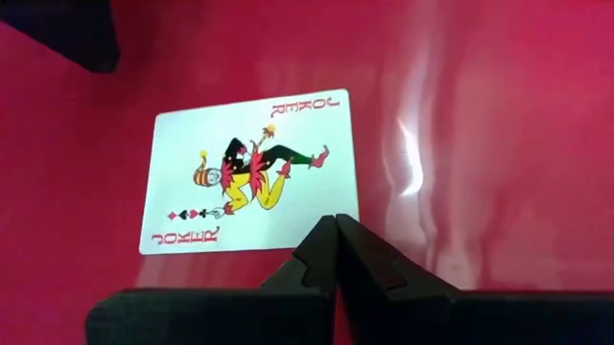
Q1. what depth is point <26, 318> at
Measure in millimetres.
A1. Close to 124mm.

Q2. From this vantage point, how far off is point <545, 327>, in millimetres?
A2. The camera is 36mm from point <545, 327>.

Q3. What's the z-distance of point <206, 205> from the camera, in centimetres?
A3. It's about 12.2cm away.

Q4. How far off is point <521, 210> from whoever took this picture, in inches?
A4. The depth is 4.1in.

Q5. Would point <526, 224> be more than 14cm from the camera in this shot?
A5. no

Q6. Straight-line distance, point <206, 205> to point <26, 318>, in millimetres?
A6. I get 87mm.

